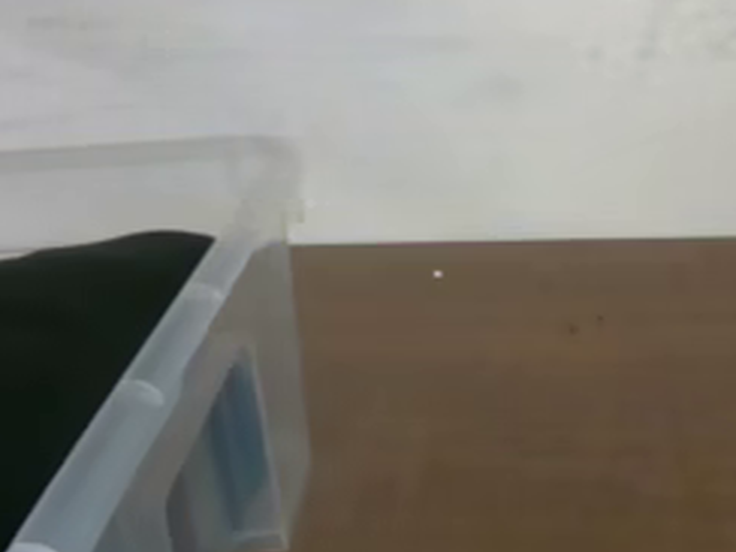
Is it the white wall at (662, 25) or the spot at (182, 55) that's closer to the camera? The white wall at (662, 25) is closer.
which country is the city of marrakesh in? morocco
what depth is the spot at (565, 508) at Close to 15.0 in.
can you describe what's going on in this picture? a see-through plastic bin sits on the left side, with something very dark inside it. to its right is a mostly bare brown surface with a few tiny specks, and a pale, slightly smudged background runs across the top. the image is a bit blurry.
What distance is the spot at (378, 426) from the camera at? About 17.9 in from the camera.
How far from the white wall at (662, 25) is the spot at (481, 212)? Best guess: 6.3 in.
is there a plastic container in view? yes, there is
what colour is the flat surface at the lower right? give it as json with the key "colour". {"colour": "brown"}
